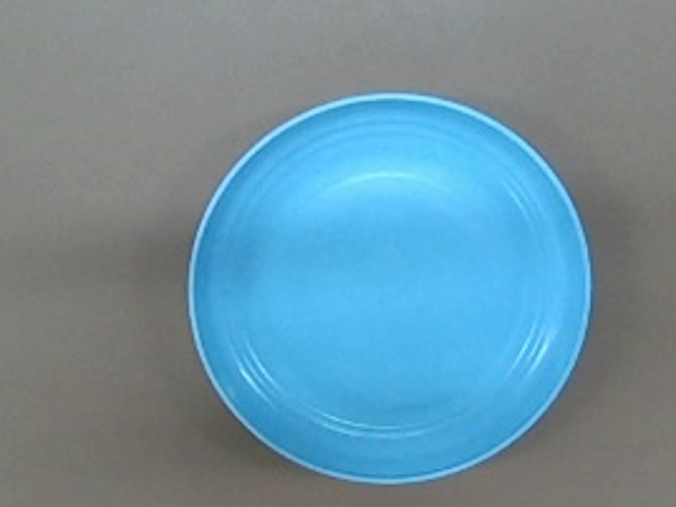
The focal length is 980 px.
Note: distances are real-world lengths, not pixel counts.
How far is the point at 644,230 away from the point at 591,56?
91 mm

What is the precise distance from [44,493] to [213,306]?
150mm

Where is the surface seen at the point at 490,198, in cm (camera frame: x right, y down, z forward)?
(7.5, -2.7, 48.8)

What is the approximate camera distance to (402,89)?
48.5 centimetres

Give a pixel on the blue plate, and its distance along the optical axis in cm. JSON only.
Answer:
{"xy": [392, 288], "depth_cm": 50.0}

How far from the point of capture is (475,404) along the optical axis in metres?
0.50

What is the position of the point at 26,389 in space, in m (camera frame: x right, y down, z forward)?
(-0.166, 0.073, 0.516)

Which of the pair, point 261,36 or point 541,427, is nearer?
point 261,36

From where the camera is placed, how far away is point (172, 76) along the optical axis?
484 mm

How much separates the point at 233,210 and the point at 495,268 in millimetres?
134

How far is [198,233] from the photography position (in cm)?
47.3

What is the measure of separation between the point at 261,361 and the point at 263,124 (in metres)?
0.12

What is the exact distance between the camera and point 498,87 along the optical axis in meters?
0.48

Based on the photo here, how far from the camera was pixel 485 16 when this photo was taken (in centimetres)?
47.8

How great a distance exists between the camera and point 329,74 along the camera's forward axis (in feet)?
1.59

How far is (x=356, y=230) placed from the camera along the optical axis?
0.49 meters

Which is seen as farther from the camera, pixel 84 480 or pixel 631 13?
pixel 84 480

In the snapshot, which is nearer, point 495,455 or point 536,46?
point 536,46
